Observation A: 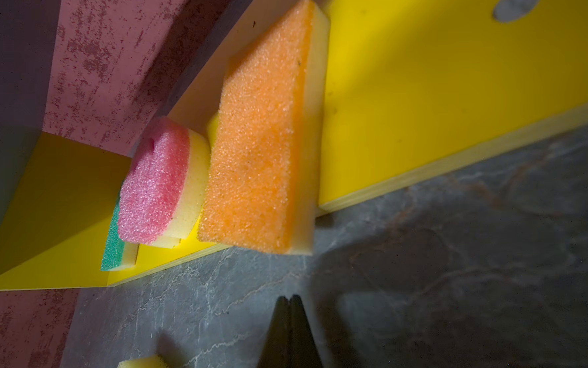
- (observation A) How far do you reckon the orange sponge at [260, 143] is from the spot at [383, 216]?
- 6.2 cm
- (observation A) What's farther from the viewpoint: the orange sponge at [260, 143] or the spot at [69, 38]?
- the spot at [69, 38]
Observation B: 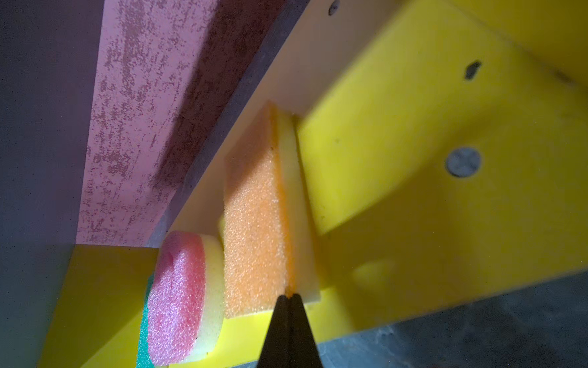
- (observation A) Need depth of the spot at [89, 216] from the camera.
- 31.8 cm
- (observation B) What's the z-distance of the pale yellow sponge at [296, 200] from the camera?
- 12.7 cm
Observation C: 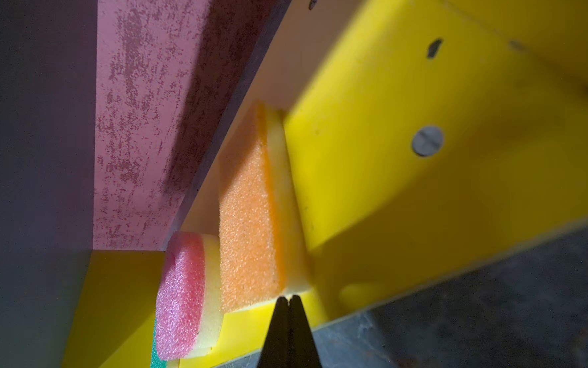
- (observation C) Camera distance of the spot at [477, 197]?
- 6.6 cm
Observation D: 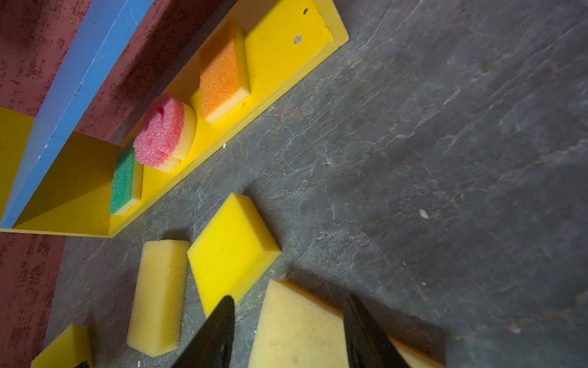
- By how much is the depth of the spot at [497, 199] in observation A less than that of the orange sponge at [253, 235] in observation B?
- 6.1 cm
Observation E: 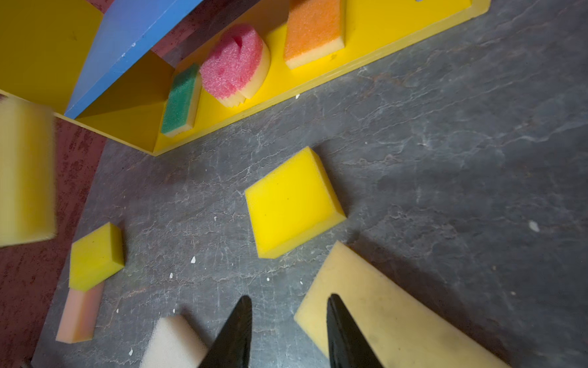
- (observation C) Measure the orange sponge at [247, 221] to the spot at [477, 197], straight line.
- 10.6 cm
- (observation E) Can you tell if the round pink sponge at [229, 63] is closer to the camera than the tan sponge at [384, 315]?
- no
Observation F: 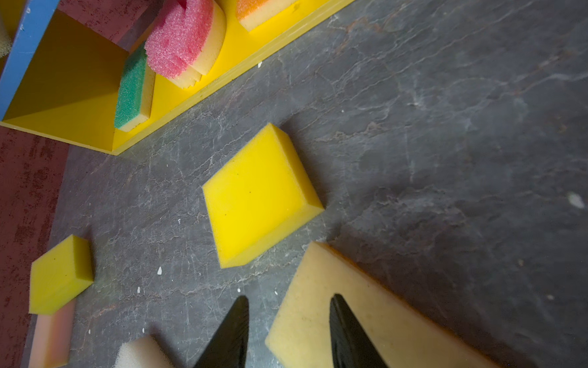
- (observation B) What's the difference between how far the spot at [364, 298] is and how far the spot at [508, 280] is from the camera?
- 3.0 cm
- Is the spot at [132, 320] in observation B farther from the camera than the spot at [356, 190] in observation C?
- yes
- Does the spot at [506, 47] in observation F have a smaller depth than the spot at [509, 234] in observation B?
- no
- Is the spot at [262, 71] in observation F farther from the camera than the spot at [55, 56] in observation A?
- no
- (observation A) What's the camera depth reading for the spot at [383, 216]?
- 9.1 cm
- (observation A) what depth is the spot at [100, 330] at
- 32.1 cm
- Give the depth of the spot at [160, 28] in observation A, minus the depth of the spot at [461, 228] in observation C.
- 25.9 cm
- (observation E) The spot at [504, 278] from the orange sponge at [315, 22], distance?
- 26.9 cm
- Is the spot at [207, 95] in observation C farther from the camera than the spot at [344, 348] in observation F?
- yes
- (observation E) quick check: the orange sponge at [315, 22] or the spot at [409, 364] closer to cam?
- the spot at [409, 364]
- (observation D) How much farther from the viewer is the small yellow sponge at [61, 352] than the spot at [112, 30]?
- 18.7 cm
